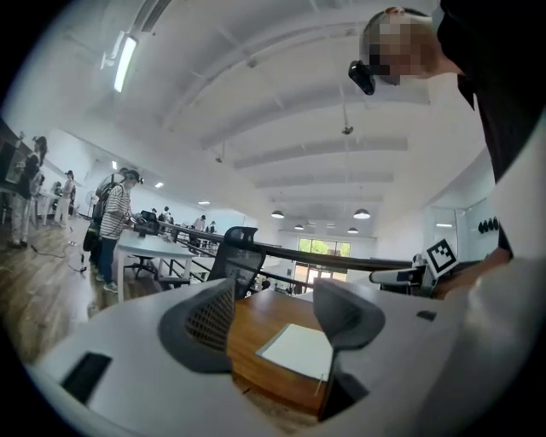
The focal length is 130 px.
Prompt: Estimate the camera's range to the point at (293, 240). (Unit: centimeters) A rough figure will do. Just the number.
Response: 568

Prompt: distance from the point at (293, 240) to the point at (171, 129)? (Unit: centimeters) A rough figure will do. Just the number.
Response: 590

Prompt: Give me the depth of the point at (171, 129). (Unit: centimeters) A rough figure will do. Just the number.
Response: 253

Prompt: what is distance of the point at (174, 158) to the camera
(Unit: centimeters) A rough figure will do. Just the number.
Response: 292

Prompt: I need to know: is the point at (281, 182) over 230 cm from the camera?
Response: Yes.

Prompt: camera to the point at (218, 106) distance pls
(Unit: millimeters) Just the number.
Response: 2128

